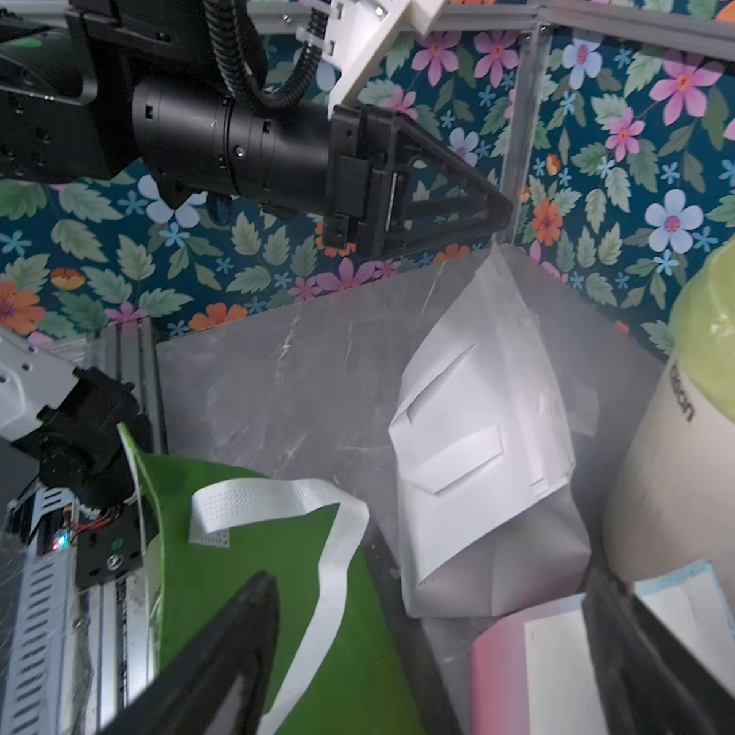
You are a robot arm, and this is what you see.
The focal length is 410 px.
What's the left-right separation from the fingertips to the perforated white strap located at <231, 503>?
10.9 centimeters to the left
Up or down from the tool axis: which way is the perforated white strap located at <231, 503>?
down
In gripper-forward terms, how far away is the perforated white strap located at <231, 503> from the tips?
about 11.2 centimeters
